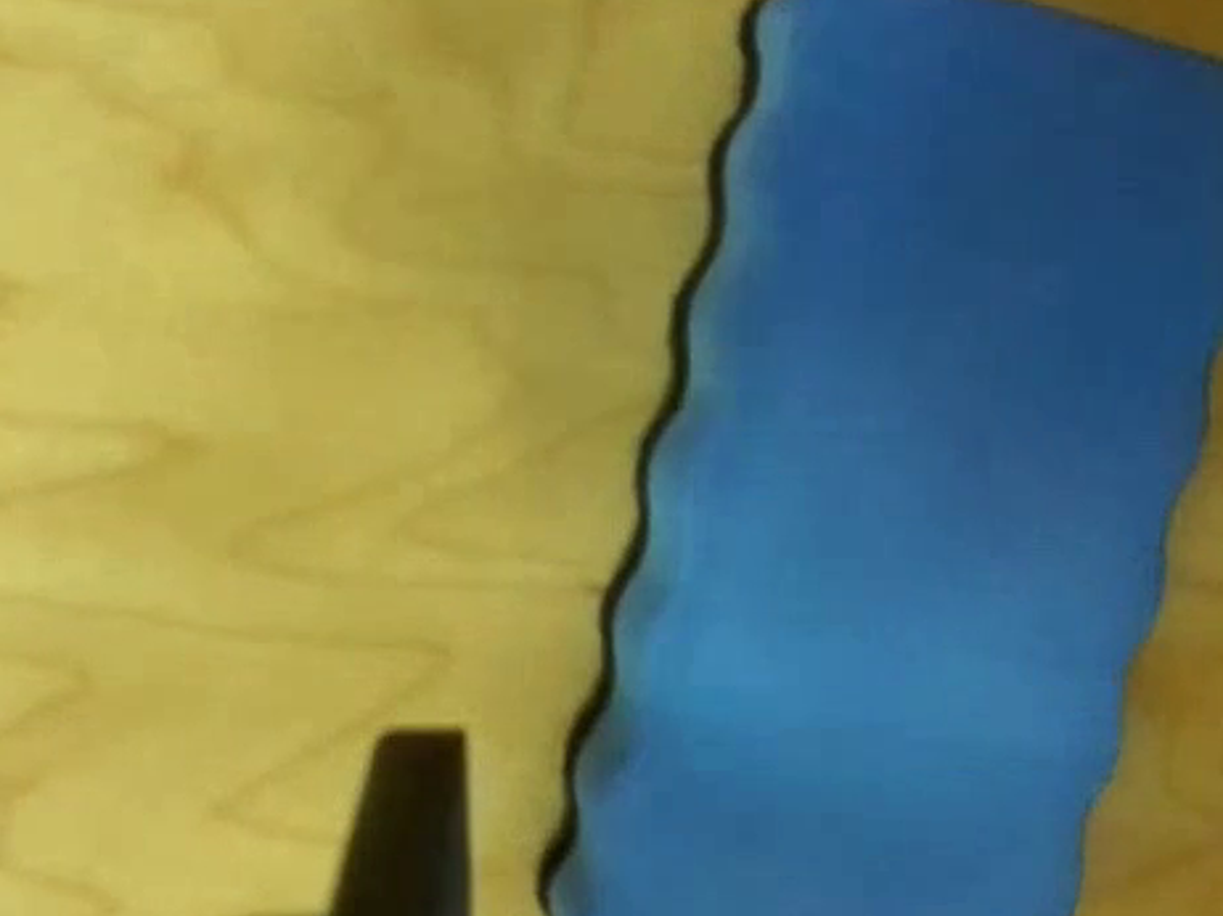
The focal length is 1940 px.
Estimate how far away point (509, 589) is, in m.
0.21
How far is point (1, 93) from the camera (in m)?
0.19
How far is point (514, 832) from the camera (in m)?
0.21
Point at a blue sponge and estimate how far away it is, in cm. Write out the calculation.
Position in the image: (991, 165)
Edge pixels: (646, 459), (1157, 587)
Apparent size = √((1157 - 646)² + (587 - 459)²) = 527 px
Physical size ≈ 5.5 cm
Distance = focal length × physical size / apparent size = 1940 × 5.5 / 527 = 20.2 cm
